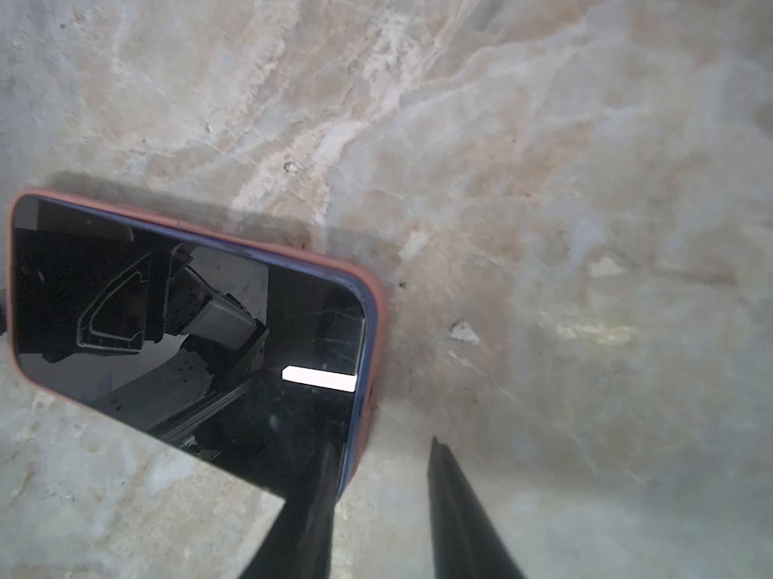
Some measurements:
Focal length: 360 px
What distance separates the phone from the camera? Measure in cm.
=> 12.0 cm
Quick one: is the phone under 10 cm wide?
=> yep
